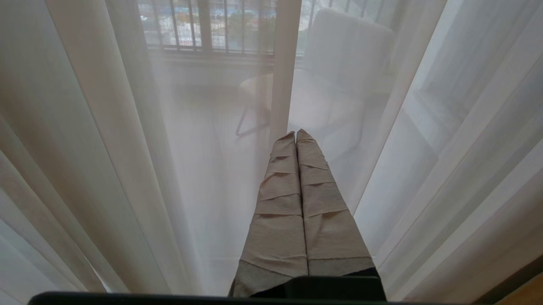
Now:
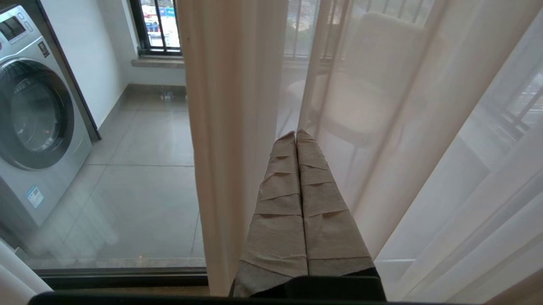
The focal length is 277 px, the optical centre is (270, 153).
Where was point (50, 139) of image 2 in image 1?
out of view
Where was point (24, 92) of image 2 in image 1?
out of view
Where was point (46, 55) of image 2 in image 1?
out of view
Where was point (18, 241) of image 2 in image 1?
out of view
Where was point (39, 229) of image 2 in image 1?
out of view
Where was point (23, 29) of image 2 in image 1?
out of view
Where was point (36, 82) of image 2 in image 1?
out of view
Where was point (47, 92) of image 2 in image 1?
out of view
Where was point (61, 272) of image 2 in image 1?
out of view
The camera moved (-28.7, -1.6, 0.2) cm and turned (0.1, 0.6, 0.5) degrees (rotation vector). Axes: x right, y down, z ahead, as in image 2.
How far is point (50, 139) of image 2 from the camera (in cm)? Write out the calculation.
In image 1: out of view, so can't triangulate
Estimated depth ≈ 123.3 cm
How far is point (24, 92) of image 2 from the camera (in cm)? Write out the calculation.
In image 1: out of view, so can't triangulate
Estimated depth ≈ 108.6 cm
